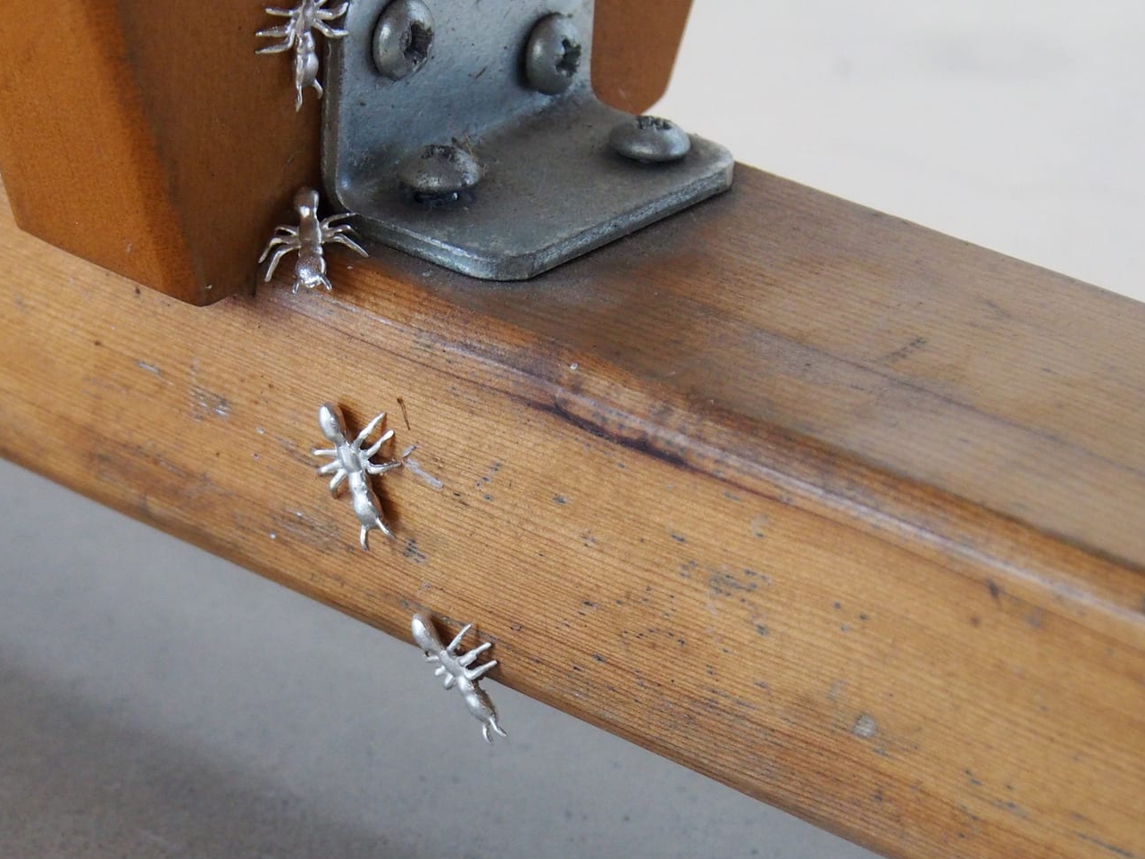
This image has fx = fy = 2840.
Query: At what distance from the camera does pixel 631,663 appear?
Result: 33.2 cm.
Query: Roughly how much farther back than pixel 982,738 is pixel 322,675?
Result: 15.7 cm.
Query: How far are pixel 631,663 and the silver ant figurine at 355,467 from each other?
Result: 4.0 cm.
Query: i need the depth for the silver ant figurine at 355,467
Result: 33.9 cm.
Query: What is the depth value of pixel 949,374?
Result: 32.2 cm.
